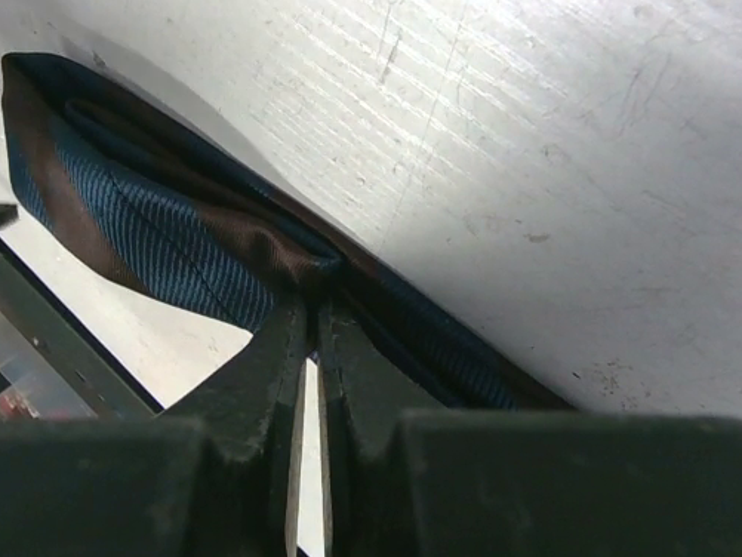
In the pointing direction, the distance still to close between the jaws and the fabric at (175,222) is 0.011 m.
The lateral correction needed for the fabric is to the left.
